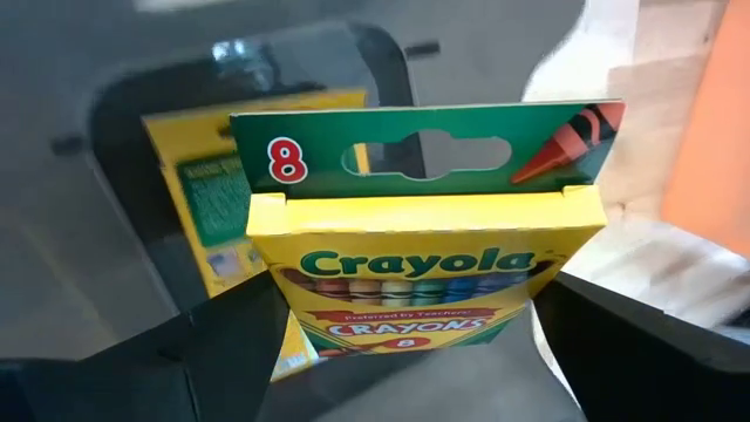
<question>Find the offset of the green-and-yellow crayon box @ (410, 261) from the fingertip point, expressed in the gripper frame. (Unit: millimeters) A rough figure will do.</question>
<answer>left: 3 / up: 18 / back: 25</answer>
